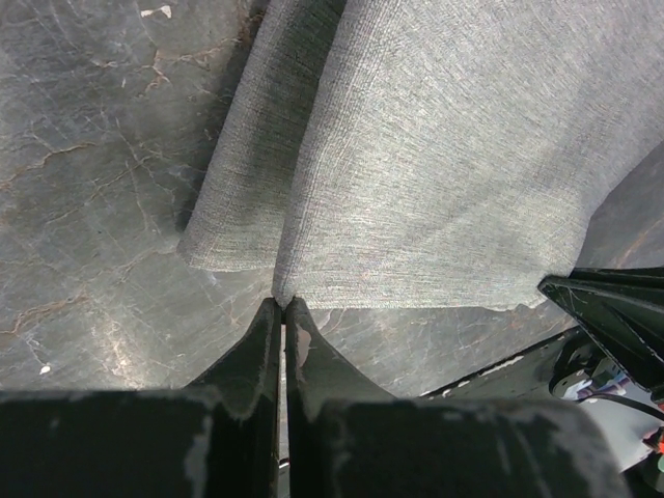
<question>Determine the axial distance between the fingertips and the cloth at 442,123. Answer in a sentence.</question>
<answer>The cloth at 442,123 lies ahead of the gripper tips, along the gripper axis, by 7.1 centimetres.</answer>
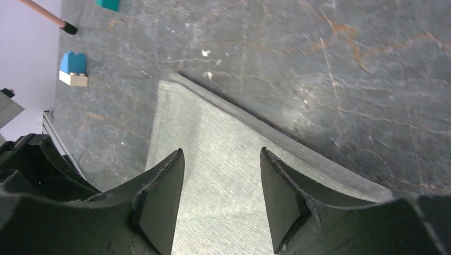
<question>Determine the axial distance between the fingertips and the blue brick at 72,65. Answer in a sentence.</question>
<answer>The blue brick at 72,65 lies ahead of the gripper tips, along the gripper axis, by 29.6 centimetres.</answer>
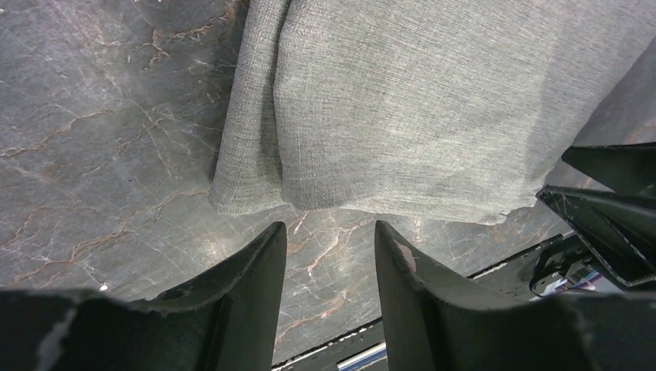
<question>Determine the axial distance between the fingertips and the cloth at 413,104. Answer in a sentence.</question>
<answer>The cloth at 413,104 lies ahead of the gripper tips, along the gripper axis, by 7.4 centimetres.</answer>
